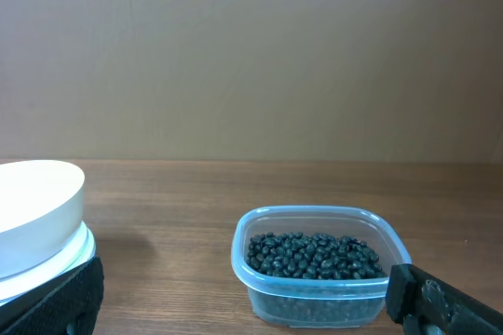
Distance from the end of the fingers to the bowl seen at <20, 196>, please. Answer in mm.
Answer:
It measures 411 mm.
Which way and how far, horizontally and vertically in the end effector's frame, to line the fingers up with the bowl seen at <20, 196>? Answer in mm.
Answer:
You'd move 295 mm to the left and 122 mm down.
